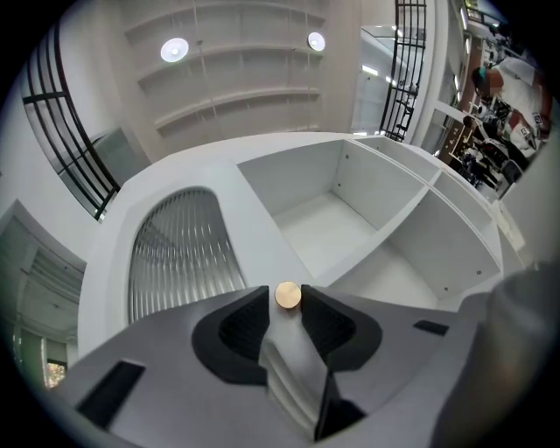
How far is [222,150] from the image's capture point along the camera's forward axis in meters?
1.03

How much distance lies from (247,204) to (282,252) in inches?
3.59

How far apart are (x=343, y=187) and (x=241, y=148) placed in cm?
93.4

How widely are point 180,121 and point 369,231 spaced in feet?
15.02

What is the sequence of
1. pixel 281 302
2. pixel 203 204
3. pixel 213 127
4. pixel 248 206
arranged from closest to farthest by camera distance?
pixel 281 302 < pixel 248 206 < pixel 203 204 < pixel 213 127

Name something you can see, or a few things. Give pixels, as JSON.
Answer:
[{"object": "cabinet door", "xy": [176, 254]}]

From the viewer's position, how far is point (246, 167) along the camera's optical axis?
31.6 centimetres

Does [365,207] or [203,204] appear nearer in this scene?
[203,204]

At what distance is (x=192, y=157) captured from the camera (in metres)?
1.03

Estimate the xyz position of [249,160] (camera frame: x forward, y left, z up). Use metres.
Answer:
(0.309, 0.083, 0.156)

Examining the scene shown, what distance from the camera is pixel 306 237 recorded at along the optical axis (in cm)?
43.7

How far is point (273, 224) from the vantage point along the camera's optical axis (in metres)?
0.16

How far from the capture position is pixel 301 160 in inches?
15.14

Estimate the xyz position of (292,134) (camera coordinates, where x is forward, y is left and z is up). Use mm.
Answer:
(1229, -100, 922)

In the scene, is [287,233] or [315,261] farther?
[287,233]

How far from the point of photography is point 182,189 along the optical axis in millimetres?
233

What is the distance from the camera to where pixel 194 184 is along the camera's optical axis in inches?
9.33

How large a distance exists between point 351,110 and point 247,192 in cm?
529.3
